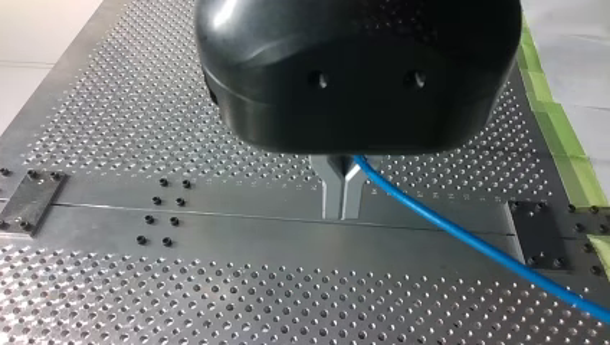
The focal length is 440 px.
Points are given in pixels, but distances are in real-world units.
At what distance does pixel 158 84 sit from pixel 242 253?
360 millimetres

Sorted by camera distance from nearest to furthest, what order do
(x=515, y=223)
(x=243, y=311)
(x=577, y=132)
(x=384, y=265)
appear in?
(x=243, y=311), (x=384, y=265), (x=515, y=223), (x=577, y=132)

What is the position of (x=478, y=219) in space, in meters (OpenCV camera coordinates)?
(0.211, 0.042, 0.550)

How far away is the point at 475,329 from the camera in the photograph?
0.457m

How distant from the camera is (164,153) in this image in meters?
0.611

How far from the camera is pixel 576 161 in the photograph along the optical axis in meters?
0.619

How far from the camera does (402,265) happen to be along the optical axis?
504 mm

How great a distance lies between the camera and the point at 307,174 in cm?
59.2

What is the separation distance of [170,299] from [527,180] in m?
0.478

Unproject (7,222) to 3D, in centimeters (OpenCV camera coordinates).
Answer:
(-36.1, 4.3, 52.4)

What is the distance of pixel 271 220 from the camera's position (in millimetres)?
540

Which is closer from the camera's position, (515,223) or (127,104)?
(515,223)

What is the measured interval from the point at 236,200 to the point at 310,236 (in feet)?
0.355

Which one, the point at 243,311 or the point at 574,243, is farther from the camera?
the point at 574,243

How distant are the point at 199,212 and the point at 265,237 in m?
0.093

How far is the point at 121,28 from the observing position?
81.7cm

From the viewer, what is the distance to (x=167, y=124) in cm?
65.0

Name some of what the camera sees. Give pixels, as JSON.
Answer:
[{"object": "blue cable", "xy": [461, 233]}]
